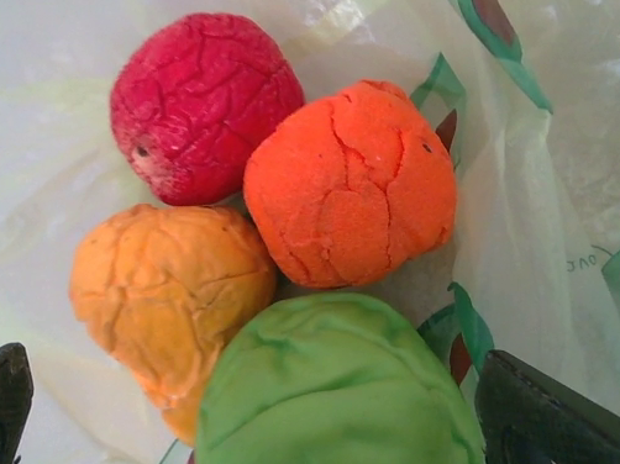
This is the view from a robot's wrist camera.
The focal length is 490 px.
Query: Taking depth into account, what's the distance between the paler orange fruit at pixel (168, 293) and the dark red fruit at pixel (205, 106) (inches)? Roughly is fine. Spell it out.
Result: Two inches
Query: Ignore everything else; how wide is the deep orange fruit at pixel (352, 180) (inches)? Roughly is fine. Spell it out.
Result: Two inches
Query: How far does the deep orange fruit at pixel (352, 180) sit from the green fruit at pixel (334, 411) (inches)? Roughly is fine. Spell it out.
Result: Two inches
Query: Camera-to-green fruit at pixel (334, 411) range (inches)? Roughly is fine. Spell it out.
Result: Four inches
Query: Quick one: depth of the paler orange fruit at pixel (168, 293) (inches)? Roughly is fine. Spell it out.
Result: Six inches
